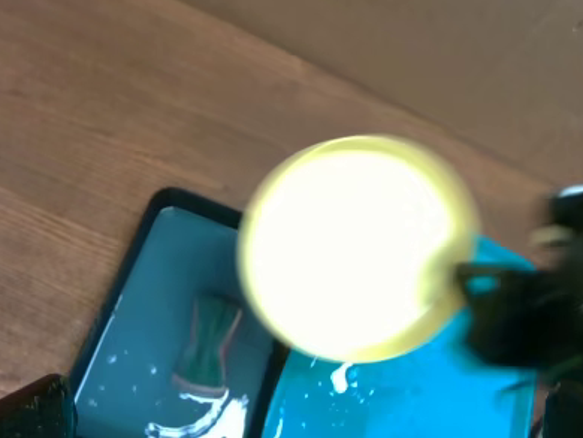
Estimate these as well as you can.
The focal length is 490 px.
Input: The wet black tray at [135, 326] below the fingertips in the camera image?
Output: No.
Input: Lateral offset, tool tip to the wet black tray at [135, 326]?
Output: Probably 18.2 cm to the left.
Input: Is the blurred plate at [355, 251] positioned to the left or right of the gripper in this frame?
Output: That's right.
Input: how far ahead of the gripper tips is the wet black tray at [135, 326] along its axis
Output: Around 33.3 cm to go.
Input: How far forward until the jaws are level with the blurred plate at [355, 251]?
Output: Around 28.6 cm to go.
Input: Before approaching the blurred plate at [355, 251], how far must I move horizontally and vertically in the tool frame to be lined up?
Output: The gripper should go 3.6 cm to the right and 12.3 cm down.
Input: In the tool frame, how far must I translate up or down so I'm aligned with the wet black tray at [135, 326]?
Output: The gripper should go 23.7 cm down.
